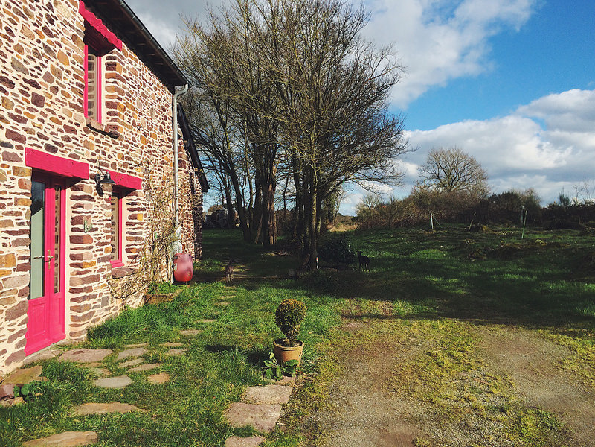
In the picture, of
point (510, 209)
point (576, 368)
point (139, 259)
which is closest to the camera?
point (576, 368)

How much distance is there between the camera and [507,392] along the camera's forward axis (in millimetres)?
4660

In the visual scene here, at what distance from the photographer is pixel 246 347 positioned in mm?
5910

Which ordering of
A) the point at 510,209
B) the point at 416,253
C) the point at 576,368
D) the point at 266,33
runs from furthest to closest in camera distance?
the point at 510,209
the point at 416,253
the point at 266,33
the point at 576,368

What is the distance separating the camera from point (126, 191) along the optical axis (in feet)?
27.7

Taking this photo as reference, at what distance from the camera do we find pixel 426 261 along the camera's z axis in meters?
13.1

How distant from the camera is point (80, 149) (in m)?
6.23

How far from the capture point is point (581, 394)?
462 centimetres

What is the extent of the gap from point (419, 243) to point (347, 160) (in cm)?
699

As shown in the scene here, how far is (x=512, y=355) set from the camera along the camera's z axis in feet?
19.6

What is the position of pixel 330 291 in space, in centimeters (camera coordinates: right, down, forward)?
(93, 191, 1024)

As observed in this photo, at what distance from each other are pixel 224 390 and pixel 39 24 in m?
5.70

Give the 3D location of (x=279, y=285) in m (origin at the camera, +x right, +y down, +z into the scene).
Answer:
(-0.54, 1.83, 10.79)

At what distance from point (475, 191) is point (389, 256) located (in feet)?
55.1

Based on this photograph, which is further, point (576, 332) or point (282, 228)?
point (282, 228)

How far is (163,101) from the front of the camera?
1053 centimetres

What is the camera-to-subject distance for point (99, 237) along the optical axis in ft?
22.1

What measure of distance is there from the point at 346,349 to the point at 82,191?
525 cm

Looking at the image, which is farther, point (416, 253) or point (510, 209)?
point (510, 209)

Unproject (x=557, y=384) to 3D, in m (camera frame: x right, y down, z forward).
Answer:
(3.49, 2.16, 4.90)

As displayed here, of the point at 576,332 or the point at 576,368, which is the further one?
the point at 576,332

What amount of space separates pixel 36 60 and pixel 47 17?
79cm

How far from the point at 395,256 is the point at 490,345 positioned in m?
8.08
